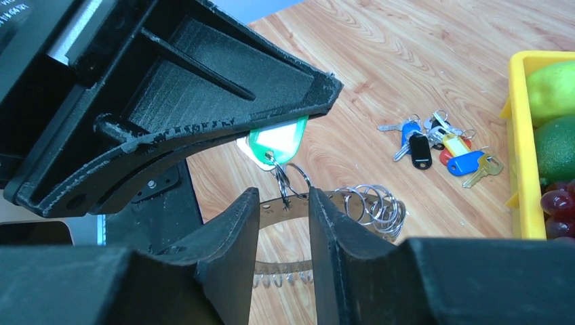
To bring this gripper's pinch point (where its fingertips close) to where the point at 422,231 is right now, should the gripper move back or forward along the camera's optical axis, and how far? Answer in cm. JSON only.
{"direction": "forward", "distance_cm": 14.8}

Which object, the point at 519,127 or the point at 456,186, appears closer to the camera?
the point at 519,127

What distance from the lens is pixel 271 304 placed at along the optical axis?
0.283m

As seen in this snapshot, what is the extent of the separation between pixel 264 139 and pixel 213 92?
0.093 feet

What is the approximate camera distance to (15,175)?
0.101 metres

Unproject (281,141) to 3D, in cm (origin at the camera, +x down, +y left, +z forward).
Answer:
(-0.8, 0.1, 12.2)

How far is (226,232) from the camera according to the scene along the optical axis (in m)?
0.088

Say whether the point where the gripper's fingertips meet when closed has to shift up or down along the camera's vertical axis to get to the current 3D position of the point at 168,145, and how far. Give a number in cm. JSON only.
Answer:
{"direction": "up", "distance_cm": 2.4}

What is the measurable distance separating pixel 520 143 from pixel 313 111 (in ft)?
0.832

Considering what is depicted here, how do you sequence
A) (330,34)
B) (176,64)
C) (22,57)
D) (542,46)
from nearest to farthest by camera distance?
1. (22,57)
2. (176,64)
3. (542,46)
4. (330,34)

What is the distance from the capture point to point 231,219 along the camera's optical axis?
0.099m

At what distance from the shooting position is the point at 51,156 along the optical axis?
0.101 meters

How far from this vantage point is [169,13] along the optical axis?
0.115 m

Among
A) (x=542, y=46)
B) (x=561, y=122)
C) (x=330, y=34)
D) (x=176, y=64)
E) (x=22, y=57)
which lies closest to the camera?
(x=22, y=57)

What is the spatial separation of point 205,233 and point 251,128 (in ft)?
0.162

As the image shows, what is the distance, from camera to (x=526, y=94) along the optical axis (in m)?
0.299

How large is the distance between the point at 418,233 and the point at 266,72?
254 mm

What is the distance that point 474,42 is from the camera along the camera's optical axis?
1.494 feet

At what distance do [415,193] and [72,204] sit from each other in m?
0.313

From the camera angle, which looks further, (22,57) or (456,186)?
(456,186)

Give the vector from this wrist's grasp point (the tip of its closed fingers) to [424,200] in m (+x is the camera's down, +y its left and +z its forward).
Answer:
(0.026, -0.158, 0.167)

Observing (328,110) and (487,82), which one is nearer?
(328,110)

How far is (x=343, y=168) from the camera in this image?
0.361 m

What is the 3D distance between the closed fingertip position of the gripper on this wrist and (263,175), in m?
0.229

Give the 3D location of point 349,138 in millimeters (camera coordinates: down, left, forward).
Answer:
(-30, -87, 388)

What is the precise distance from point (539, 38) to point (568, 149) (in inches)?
10.88

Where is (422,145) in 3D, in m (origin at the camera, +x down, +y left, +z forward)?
(-0.018, -0.167, 0.349)
